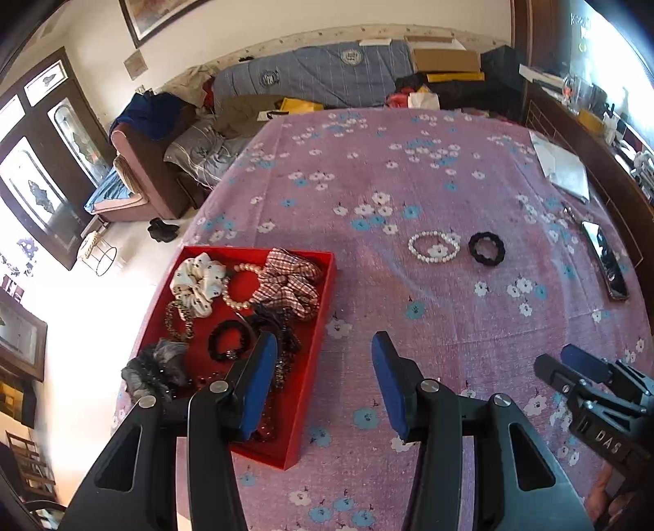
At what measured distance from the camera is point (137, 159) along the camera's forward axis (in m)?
1.186

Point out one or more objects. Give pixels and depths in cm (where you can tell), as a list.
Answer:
- floral cloth (409, 172): 40.0 cm
- pearl bracelet (433, 246)

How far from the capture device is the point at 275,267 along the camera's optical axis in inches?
11.34

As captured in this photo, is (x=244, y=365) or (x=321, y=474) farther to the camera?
(x=321, y=474)

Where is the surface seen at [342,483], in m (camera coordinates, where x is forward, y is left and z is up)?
(0.180, -0.016, -0.204)

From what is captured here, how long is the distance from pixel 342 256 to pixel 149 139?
5.621ft

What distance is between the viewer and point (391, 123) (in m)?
0.512

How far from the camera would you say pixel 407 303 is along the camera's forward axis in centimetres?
27.5

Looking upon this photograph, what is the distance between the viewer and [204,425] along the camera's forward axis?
5.7cm

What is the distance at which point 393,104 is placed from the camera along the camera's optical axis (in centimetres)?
105.1

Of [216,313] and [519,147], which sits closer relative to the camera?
[216,313]

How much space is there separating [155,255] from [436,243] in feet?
6.318

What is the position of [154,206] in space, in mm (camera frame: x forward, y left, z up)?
(1607, 1351, 524)

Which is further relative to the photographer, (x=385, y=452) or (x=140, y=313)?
(x=140, y=313)

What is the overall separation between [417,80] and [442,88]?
16.9 centimetres

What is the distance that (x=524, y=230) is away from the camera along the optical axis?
0.295 meters

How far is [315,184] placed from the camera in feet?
1.367

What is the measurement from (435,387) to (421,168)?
41.9cm
